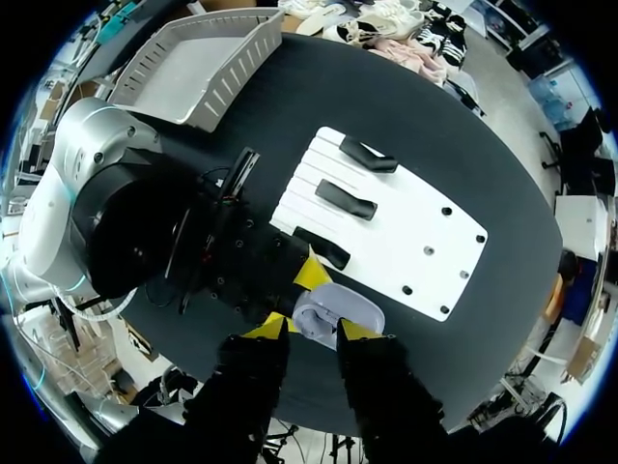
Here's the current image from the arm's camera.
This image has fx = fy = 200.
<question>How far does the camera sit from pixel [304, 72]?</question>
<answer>Pixel [304, 72] is at a depth of 23.1 cm.</answer>
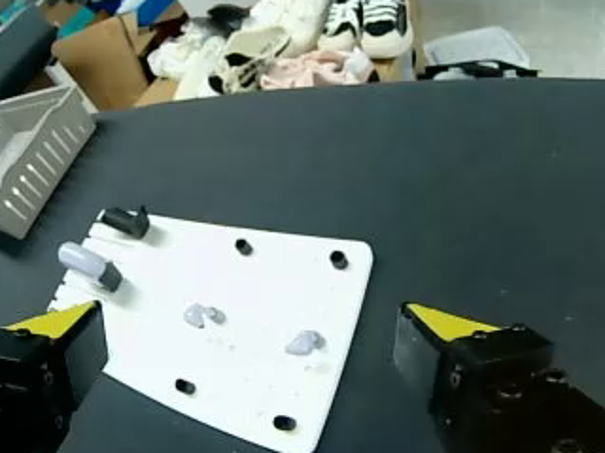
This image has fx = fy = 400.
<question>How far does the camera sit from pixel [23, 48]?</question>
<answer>Pixel [23, 48] is at a depth of 110.0 cm.</answer>
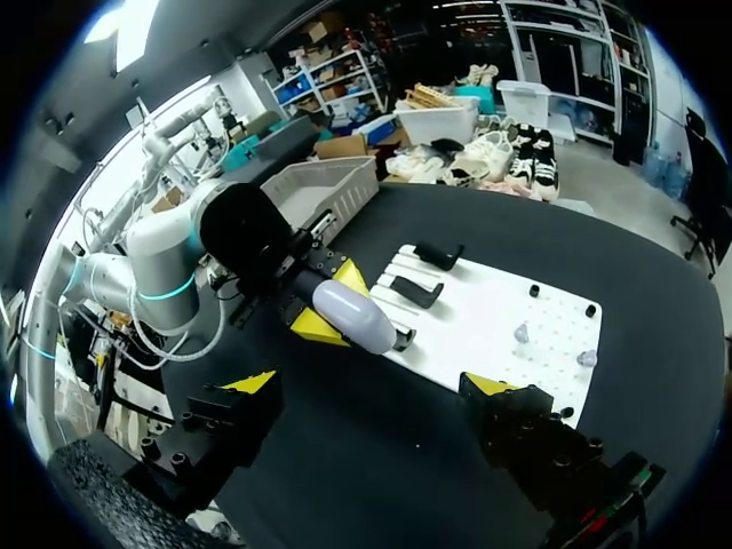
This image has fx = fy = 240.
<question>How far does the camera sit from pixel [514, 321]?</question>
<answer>Pixel [514, 321] is at a depth of 23.2 cm.</answer>
